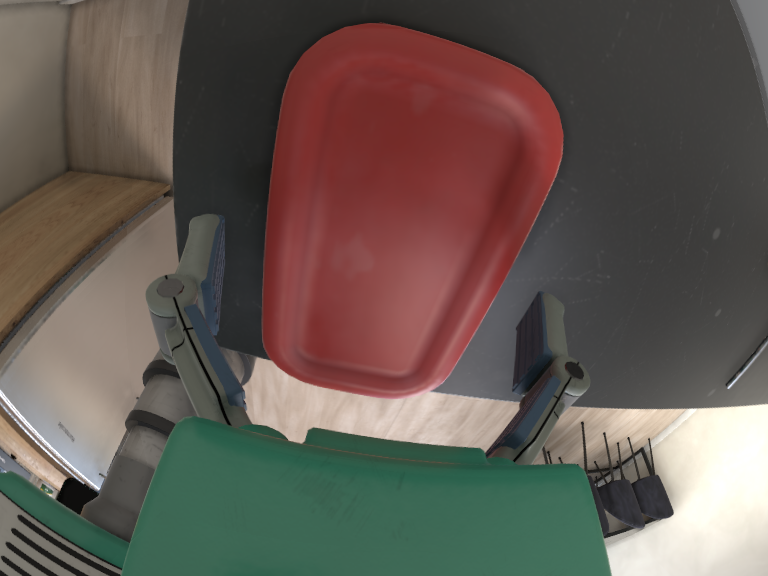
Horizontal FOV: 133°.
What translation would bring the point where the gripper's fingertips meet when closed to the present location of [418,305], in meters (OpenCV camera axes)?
(0.015, 0.012, 0.015)

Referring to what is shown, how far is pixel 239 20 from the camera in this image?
0.297 ft

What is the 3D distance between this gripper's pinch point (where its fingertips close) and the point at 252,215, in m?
0.069

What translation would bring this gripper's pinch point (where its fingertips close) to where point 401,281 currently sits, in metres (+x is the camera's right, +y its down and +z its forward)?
(0.007, 0.002, 0.008)

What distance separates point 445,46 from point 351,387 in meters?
0.160

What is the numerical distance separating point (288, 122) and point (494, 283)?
98 mm

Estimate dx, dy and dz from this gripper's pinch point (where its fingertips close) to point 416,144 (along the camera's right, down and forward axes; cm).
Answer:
(1.1, -4.3, -2.5)

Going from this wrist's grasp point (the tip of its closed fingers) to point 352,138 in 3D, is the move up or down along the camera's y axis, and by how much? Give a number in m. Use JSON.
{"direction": "up", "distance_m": 0.045}

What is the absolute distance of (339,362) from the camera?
0.542 feet

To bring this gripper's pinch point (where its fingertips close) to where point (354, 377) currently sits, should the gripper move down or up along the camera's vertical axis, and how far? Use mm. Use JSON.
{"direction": "down", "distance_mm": 52}

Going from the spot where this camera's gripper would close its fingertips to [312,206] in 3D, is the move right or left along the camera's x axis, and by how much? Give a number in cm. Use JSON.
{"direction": "left", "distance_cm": 2.6}

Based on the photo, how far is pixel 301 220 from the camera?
117mm

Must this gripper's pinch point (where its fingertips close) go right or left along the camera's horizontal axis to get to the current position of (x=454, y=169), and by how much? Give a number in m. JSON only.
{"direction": "right", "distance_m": 0.024}

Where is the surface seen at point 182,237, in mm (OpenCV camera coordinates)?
(-105, -26, 149)

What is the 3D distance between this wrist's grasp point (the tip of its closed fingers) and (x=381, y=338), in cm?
3.9

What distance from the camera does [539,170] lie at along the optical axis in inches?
3.95

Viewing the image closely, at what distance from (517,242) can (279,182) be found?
0.090 metres

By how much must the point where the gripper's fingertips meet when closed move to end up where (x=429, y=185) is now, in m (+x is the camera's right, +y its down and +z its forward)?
(0.016, -0.031, -0.017)

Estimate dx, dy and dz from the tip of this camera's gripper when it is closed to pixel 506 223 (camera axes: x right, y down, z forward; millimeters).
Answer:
(45, -19, -14)

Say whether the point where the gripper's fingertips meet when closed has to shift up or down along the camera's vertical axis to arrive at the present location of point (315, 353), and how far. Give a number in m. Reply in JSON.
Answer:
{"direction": "down", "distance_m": 0.038}
